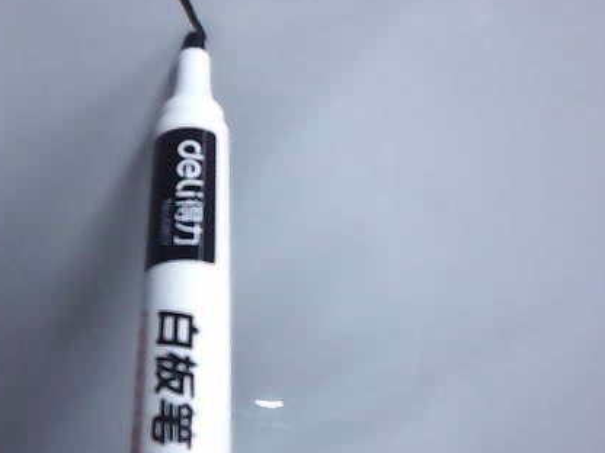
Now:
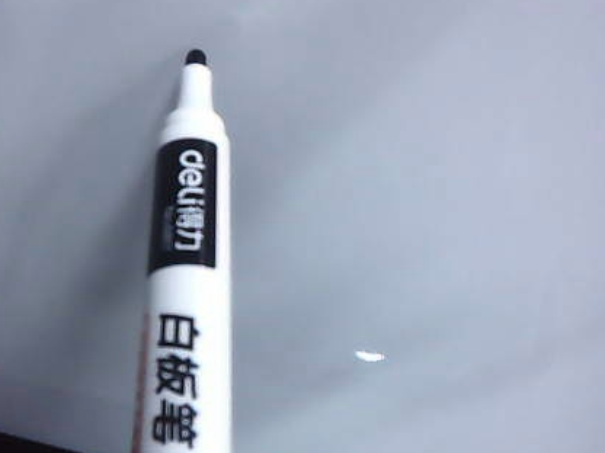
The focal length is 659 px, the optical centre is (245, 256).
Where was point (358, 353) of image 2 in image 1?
hidden
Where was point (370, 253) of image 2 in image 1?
hidden
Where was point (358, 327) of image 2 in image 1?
hidden
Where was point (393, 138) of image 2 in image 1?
hidden
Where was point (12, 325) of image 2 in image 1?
out of view
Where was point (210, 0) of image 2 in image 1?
out of view
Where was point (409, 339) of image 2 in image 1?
hidden
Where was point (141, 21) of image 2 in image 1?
out of view
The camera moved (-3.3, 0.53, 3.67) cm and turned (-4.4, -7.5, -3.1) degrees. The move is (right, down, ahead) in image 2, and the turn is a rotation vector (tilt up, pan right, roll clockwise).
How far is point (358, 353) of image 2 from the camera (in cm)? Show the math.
In image 1: hidden, so can't triangulate
Depth ≈ 21.6 cm
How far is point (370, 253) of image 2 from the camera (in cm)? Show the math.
In image 1: hidden, so can't triangulate
Depth ≈ 18.0 cm
